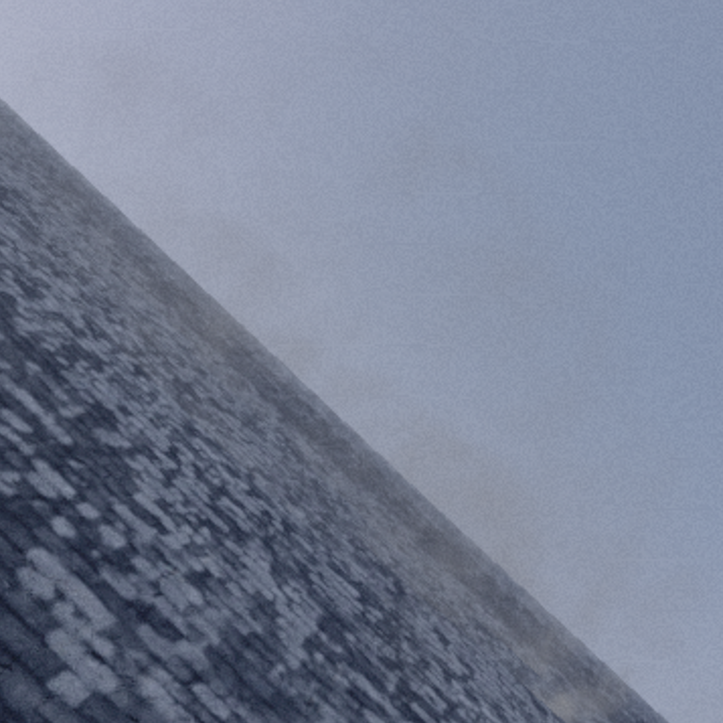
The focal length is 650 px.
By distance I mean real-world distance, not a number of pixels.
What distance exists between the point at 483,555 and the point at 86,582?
7.79 meters

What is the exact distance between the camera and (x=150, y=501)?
753 centimetres

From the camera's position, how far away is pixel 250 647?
6.55 meters

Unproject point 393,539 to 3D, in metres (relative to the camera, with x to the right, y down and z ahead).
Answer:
(0.59, 3.06, 10.76)

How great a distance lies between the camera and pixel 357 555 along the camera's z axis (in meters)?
9.50

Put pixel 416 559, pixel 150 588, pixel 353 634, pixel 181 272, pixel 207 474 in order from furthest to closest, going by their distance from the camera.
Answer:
pixel 181 272, pixel 416 559, pixel 207 474, pixel 353 634, pixel 150 588

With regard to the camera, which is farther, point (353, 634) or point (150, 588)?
point (353, 634)

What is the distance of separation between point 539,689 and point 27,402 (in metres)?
8.10

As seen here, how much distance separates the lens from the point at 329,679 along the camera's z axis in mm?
6825

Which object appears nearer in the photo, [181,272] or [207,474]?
[207,474]

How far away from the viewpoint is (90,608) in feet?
19.0

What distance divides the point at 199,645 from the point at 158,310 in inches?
279

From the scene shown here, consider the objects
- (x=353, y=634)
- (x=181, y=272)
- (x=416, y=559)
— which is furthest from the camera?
(x=181, y=272)

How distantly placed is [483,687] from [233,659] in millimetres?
4063

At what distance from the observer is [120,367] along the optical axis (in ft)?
31.4

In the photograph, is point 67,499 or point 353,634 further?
point 353,634

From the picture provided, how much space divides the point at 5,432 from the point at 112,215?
7.90m

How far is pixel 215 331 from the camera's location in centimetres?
1298

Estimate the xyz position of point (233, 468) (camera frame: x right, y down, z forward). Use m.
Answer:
(-1.69, 1.55, 9.28)

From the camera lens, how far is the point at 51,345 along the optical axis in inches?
350

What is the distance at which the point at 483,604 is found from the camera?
35.4 feet

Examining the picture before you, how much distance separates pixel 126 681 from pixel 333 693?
2.25 metres

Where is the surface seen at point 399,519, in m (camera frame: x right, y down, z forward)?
(0.74, 2.93, 11.62)
